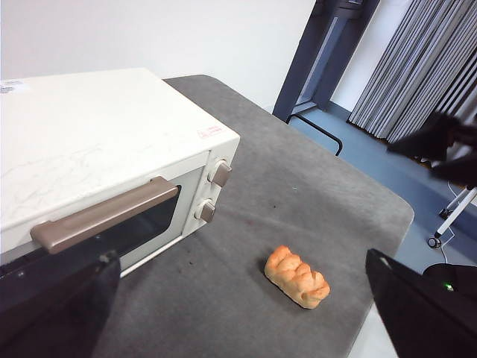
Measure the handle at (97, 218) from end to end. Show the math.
Physical size ~ 13.3 cm
Endpoints: (39, 242), (176, 187)
Apparent size = sqrt((176 - 39)**2 + (242 - 187)**2) = 148 px
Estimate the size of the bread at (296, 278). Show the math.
Physical size ~ 10.2 cm
Endpoints: (269, 257), (322, 299)
Apparent size = sqrt((322 - 269)**2 + (299 - 257)**2) = 68 px
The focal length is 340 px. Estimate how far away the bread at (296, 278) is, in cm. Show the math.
Distance = focal length * physical size / apparent size = 340 * 10.2 / 68 = 51.0 cm
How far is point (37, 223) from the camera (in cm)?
26.8
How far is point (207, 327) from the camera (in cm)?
45.7
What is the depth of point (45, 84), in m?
0.404
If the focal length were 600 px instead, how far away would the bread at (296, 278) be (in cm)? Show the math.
Distance = focal length * physical size / apparent size = 600 * 10.2 / 68 = 90.0 cm
